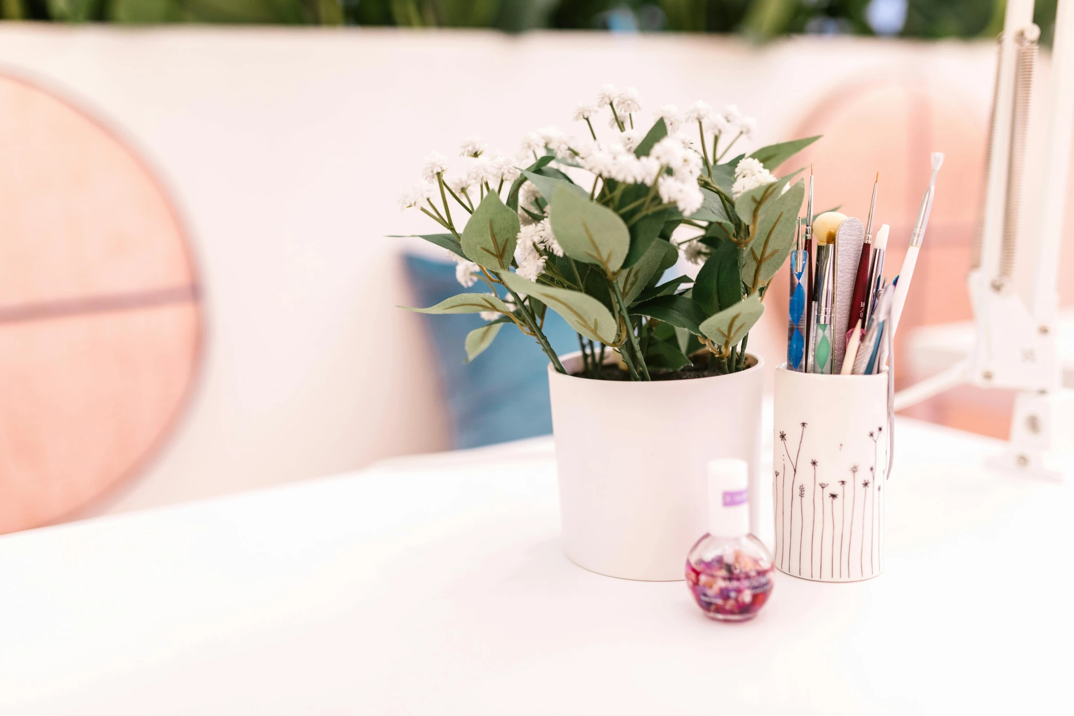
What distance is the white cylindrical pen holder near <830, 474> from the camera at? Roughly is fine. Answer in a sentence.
The white cylindrical pen holder near <830, 474> has a depth from the camera of 53 centimetres.
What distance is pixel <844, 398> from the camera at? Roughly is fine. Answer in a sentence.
Pixel <844, 398> has a depth from the camera of 52 centimetres.
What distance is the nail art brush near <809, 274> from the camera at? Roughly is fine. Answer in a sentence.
The nail art brush near <809, 274> has a depth from the camera of 53 centimetres.
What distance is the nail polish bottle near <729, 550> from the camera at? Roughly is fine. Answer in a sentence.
The nail polish bottle near <729, 550> has a depth from the camera of 50 centimetres.
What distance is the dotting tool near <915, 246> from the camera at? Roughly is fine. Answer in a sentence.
The dotting tool near <915, 246> has a depth from the camera of 52 centimetres.
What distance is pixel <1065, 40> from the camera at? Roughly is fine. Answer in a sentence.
Pixel <1065, 40> has a depth from the camera of 66 centimetres.
